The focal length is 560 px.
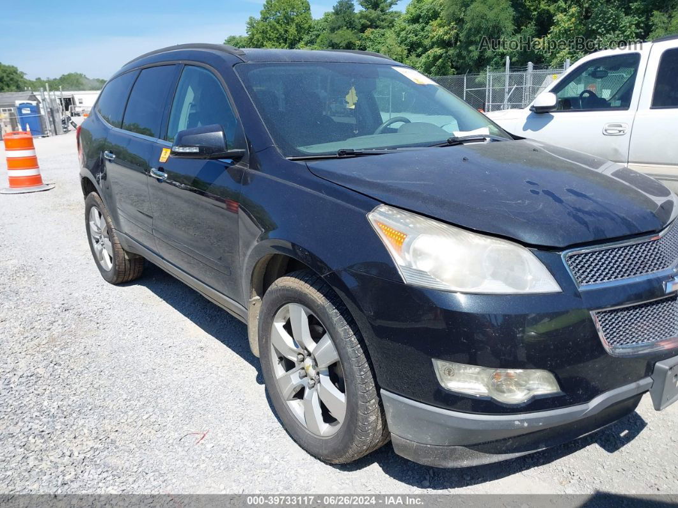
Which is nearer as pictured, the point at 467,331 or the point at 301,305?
the point at 467,331

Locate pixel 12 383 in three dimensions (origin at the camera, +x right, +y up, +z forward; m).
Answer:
(-1.98, -0.79, 3.37)

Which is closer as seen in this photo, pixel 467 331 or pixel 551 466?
pixel 467 331

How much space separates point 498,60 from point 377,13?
3223 cm

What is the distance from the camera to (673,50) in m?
5.50

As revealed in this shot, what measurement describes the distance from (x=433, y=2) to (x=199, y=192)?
145ft

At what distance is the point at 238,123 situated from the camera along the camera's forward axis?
3018mm

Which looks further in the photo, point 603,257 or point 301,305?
point 301,305

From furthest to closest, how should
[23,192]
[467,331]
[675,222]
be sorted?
[23,192]
[675,222]
[467,331]

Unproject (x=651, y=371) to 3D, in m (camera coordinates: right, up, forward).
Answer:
(1.19, -0.45, 2.12)

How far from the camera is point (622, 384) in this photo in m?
2.08

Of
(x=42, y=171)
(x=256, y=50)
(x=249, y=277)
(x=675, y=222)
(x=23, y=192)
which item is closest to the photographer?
(x=675, y=222)

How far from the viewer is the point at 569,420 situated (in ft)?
6.62

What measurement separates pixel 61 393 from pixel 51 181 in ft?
31.0

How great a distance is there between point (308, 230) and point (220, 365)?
1.57 meters

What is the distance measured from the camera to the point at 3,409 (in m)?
3.09

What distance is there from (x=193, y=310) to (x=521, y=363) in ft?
10.3

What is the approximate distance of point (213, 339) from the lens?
3.96 meters

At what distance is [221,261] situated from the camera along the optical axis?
314 centimetres

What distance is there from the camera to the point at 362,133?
10.3 ft

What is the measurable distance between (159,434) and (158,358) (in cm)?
91

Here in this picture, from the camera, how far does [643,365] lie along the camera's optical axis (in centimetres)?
209

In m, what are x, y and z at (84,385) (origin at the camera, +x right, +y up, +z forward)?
(-1.53, -0.79, 3.33)
